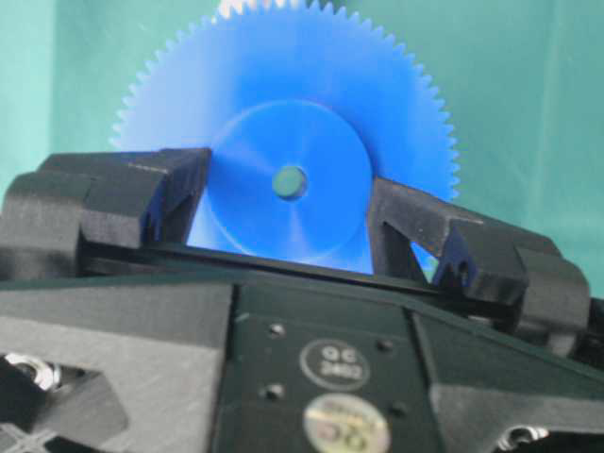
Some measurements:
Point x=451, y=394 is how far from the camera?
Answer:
92 millimetres
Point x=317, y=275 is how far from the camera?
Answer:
134 millimetres
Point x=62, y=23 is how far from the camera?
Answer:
258 millimetres
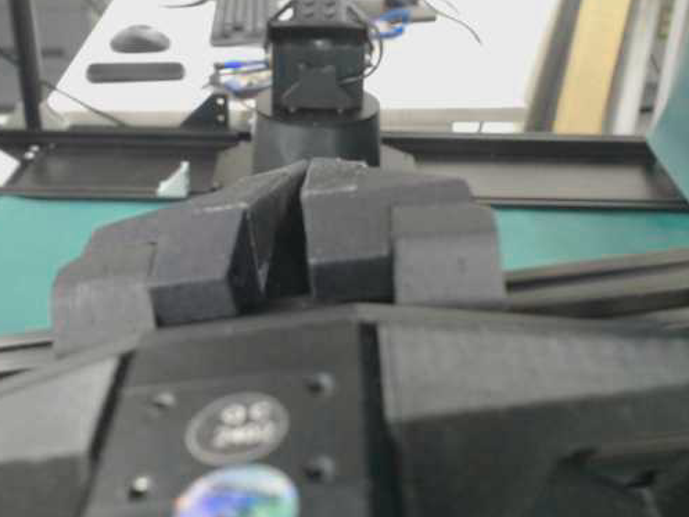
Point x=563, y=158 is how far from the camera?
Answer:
833 millimetres
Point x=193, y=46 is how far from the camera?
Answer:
1184 millimetres
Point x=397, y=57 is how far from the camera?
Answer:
1242 millimetres
